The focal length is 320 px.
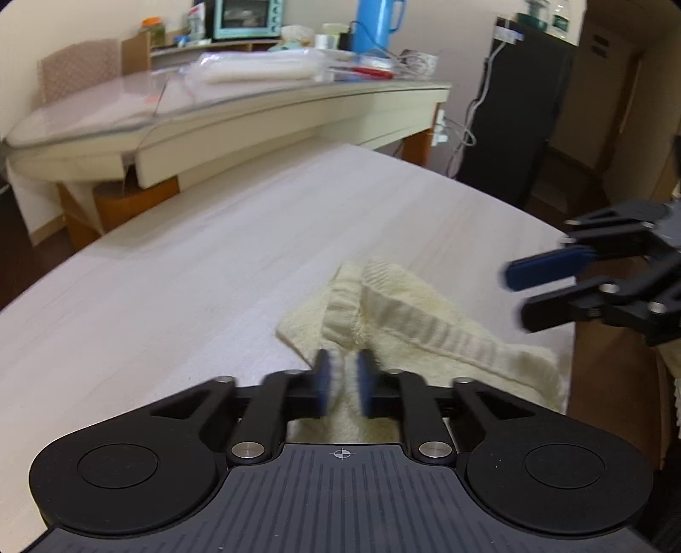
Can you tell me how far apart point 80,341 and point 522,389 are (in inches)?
10.92

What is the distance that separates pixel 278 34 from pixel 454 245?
1866 mm

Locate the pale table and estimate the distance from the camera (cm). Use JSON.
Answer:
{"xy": [178, 272], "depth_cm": 21.7}

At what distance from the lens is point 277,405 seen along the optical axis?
3.23 inches

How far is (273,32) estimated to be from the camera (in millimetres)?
1385

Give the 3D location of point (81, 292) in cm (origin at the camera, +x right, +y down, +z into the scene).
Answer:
(-20.4, 0.9, 18.9)

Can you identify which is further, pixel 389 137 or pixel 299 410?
pixel 389 137

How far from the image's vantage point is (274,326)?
191mm

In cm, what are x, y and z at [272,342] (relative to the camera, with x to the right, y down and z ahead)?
(-4.0, 3.5, 18.0)

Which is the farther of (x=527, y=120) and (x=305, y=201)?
(x=527, y=120)

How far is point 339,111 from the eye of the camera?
454 mm

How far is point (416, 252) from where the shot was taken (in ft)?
0.861

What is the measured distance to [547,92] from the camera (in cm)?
73.0

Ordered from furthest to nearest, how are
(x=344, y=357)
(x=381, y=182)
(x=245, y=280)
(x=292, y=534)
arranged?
(x=381, y=182)
(x=245, y=280)
(x=344, y=357)
(x=292, y=534)

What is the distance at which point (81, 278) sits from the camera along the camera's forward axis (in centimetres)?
19.8

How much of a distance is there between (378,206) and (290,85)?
0.214 meters

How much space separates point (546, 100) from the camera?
2.456 feet

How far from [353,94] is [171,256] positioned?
392 millimetres
